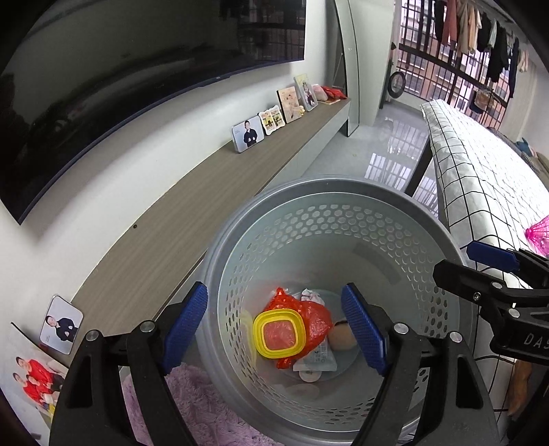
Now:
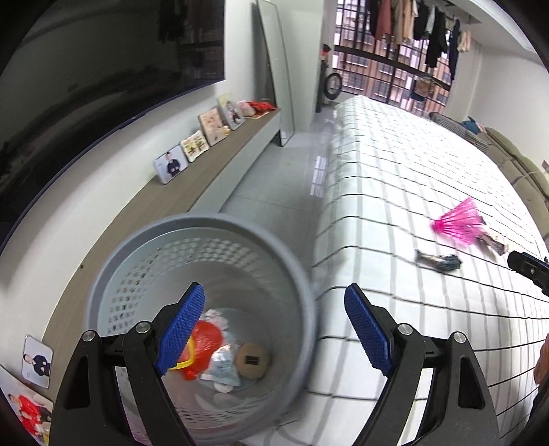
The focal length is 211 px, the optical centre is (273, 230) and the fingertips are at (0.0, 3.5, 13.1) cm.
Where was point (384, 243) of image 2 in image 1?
[509, 238]
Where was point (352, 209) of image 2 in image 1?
[483, 205]
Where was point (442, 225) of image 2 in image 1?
[532, 234]
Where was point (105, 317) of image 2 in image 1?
[225, 292]
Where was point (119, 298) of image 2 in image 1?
[240, 266]
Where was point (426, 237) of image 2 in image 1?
[524, 241]
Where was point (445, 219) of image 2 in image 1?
[534, 230]
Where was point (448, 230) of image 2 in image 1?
[535, 239]
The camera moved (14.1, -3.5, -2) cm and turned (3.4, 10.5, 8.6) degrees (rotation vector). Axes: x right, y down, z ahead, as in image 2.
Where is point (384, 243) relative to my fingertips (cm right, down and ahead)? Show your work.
In image 1: (509, 238)
Lens distortion: too large to triangulate
Depth ≈ 20.0 cm
Right of the camera ≈ 11.6 cm
Down from the camera ≈ 1.3 cm
Offset = (right, down, depth) - fingertips = (11.6, 1.3, 20.0) - (0.0, 3.5, 13.1) = (11.6, -2.2, 6.9) cm
Between the fingers? no
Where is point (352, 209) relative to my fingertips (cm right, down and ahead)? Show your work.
In image 1: (483, 205)
Lens distortion: too large to triangulate
Depth ≈ 23.7 cm
Right of the camera ≈ 9.3 cm
Down from the camera ≈ -2.5 cm
Offset = (right, down, depth) - fingertips = (9.3, -2.5, 23.7) - (0.0, 3.5, 13.1) = (9.3, -6.0, 10.6) cm
Between the fingers? no
